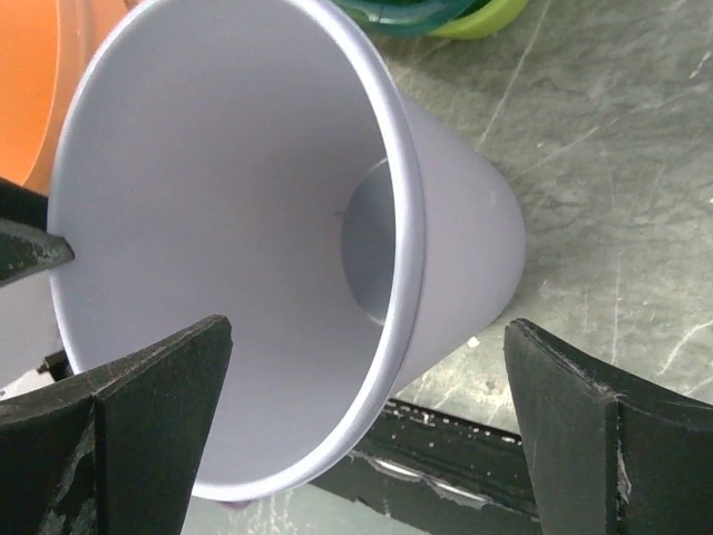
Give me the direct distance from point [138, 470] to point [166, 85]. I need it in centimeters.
25.0 cm
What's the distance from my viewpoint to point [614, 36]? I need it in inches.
14.4 in
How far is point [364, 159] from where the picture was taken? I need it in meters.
0.445 m
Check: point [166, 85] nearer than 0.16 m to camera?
no
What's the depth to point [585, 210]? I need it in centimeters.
38.0 cm
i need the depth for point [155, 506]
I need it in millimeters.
105 mm
